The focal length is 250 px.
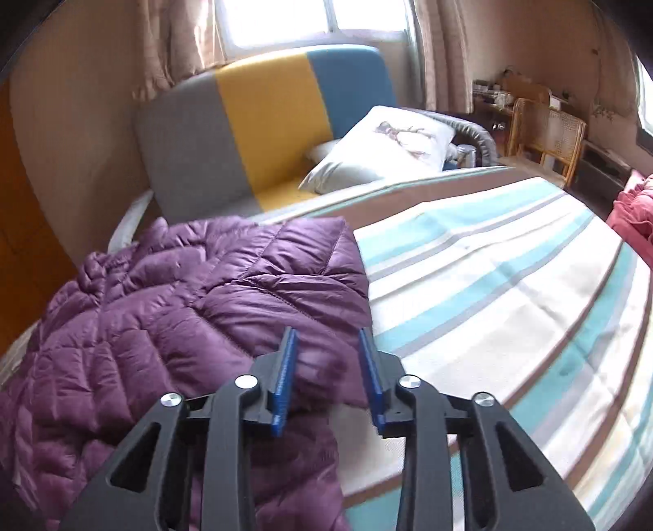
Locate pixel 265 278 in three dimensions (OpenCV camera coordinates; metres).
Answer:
(-0.043, 0.004, 0.182)

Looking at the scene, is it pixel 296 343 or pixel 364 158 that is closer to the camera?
pixel 296 343

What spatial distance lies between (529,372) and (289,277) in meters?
0.193

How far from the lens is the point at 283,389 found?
3.20 inches

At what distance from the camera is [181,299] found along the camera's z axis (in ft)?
0.644

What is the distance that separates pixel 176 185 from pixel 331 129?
2.120 ft

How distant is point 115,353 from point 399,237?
288mm

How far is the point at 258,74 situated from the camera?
0.709 meters

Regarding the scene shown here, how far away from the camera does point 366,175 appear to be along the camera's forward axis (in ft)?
1.827

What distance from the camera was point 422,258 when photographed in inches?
8.85

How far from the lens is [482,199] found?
29.0 centimetres

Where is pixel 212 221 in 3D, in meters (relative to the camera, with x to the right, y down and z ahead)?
(-0.137, -0.064, 0.286)

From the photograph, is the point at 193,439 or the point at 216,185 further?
the point at 216,185

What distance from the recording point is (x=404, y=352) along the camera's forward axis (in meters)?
0.162

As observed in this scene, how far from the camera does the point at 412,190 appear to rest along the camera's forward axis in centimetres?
31.5

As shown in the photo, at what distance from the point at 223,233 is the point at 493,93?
1.780 meters

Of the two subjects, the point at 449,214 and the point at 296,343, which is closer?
the point at 296,343
